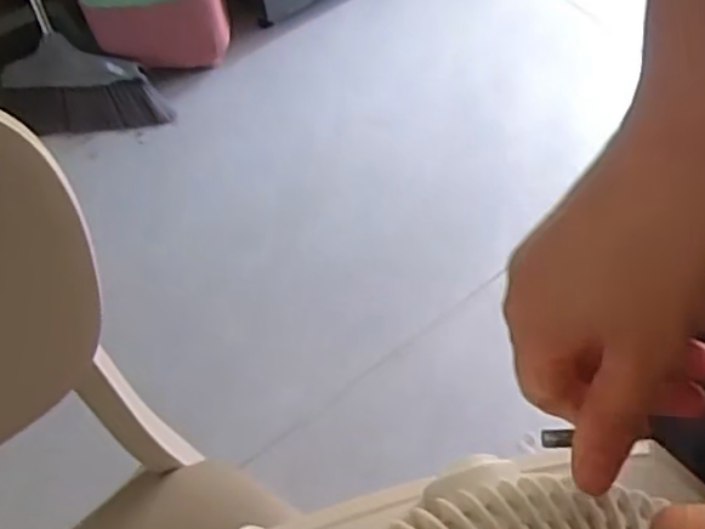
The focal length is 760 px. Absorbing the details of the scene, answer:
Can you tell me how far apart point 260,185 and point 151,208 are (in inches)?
7.98

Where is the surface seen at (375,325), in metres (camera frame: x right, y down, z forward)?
(0.040, 0.105, 1.296)

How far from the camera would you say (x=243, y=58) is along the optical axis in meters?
1.560

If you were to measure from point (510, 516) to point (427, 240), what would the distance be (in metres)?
1.127

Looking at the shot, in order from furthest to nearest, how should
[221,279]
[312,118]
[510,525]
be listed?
[312,118] > [221,279] > [510,525]

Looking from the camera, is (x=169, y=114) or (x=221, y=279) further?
(x=169, y=114)

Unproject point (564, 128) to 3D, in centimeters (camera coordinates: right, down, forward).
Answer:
(41.1, -26.4, 143.3)

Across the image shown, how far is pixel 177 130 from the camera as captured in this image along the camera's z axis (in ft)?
4.953

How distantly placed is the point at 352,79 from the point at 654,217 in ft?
4.418

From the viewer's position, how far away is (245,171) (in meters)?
1.457

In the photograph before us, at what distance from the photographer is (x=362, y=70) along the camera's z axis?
1.519 m

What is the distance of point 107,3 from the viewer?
1.404 m

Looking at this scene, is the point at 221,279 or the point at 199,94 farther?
the point at 199,94

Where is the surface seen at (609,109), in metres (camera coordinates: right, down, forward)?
(0.511, -0.308, 1.466)

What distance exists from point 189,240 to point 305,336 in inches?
11.76

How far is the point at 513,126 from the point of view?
1441 millimetres

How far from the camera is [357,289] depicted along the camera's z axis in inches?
52.66

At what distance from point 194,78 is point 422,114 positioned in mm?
467

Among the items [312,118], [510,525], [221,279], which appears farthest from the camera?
[312,118]

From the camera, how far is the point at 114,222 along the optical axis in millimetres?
1384

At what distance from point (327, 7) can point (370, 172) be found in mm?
421

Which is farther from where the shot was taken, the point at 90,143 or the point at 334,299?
the point at 90,143

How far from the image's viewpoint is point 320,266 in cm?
135.6
